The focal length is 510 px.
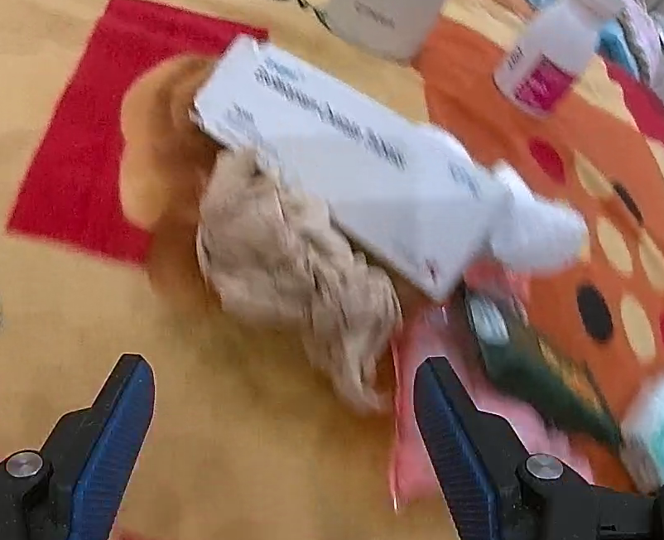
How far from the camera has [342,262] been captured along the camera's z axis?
148 millimetres

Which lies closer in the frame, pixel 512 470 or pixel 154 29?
pixel 512 470

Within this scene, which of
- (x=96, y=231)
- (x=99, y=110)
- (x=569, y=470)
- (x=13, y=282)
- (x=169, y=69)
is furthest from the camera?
(x=169, y=69)

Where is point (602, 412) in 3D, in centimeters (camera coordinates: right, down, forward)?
(11.0, 5.8, 18.0)

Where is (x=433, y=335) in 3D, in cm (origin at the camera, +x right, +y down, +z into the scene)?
(3.5, 2.2, 17.1)

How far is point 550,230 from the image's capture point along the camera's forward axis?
17.7 centimetres

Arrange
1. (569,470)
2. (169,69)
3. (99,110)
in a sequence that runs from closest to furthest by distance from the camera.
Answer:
(569,470) → (99,110) → (169,69)

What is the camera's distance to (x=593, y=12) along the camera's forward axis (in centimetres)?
25.6

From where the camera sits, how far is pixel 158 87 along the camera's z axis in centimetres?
20.0

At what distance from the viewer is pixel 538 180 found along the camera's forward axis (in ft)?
0.903

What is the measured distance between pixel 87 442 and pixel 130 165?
4.86 inches

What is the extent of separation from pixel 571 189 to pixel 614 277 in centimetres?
6.1

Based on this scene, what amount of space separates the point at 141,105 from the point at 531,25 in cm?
24.6

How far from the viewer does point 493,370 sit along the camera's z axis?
0.503 feet

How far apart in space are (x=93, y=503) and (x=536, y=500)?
0.074 metres

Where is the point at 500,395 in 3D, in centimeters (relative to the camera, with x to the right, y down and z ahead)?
(5.6, 4.1, 15.8)

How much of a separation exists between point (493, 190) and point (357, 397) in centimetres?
7.8

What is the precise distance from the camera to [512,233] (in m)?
0.173

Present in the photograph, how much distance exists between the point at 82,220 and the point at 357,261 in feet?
0.309

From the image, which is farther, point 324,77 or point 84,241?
point 324,77

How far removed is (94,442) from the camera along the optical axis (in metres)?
0.082

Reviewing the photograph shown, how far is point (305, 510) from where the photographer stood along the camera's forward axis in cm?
14.3

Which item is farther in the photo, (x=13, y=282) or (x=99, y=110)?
(x=99, y=110)
